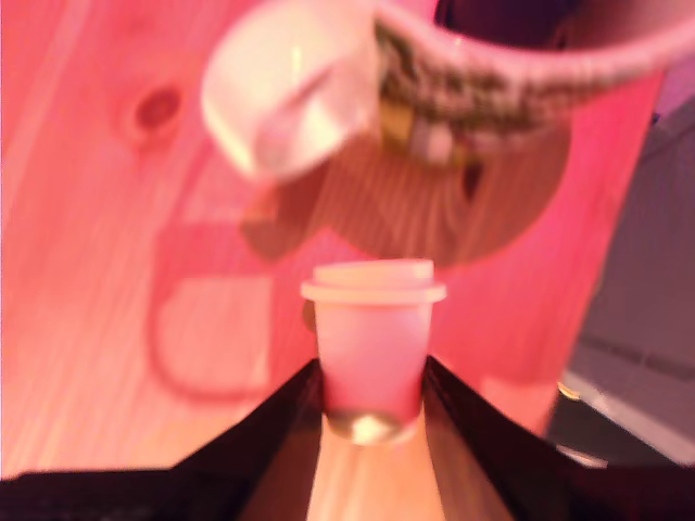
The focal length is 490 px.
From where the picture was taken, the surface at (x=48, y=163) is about 15.0 centimetres away.
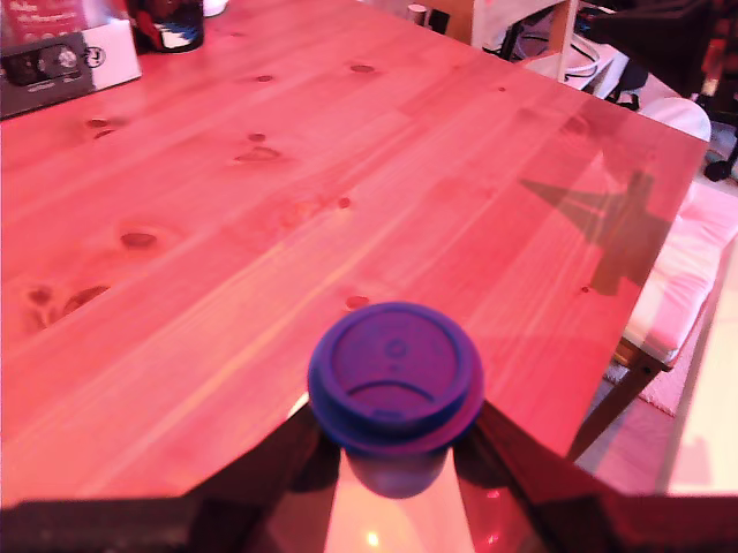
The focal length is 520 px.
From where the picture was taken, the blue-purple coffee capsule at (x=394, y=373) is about 10.2 centimetres away.
